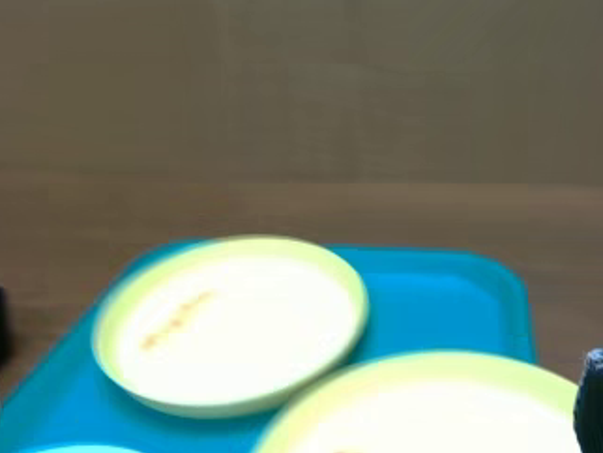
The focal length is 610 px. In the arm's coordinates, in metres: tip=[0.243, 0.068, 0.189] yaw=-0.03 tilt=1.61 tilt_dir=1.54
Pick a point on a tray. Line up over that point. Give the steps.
Tray: pixel (478, 302)
Where the gripper would land: below the picture
Gap right in the picture ~ 0.113 m
Gap up in the picture ~ 0.284 m
Picture right, in the arm's axes = (cos(yaw), sin(yaw)) = (cos(-0.03), sin(-0.03)) = (1.000, -0.030)
Picture up, in the arm's axes = (-sin(yaw), cos(yaw)) = (0.030, 1.000)
Move = gap right * picture right + gap up * picture up = 0.113 * (1.000, -0.030) + 0.284 * (0.030, 1.000) = (0.122, 0.281) m
Goal = tip + move = (0.243, 0.068) + (0.122, 0.281) = (0.365, 0.349) m
Length of the move = sqrt(0.122**2 + 0.281**2) = 0.306 m
Lined up before moving (within 0.02 m)? 0.306 >= 0.02, so no
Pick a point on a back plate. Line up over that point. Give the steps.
Back plate: pixel (231, 321)
Where the gripper would land: below the picture
Gap right in the picture ~ -0.064 m
Gap up in the picture ~ 0.285 m
Picture right, in the arm's axes = (cos(yaw), sin(yaw)) = (cos(-0.03), sin(-0.03)) = (1.000, -0.030)
Picture up, in the arm's axes = (-sin(yaw), cos(yaw)) = (0.030, 1.000)
Move = gap right * picture right + gap up * picture up = -0.064 * (1.000, -0.030) + 0.285 * (0.030, 1.000) = (-0.055, 0.287) m
Goal = tip + move = (0.243, 0.068) + (-0.055, 0.287) = (0.188, 0.355) m
Length of the move = sqrt((-0.055)**2 + 0.287**2) = 0.292 m
Lined up before moving (within 0.02 m)? 0.292 >= 0.02, so no
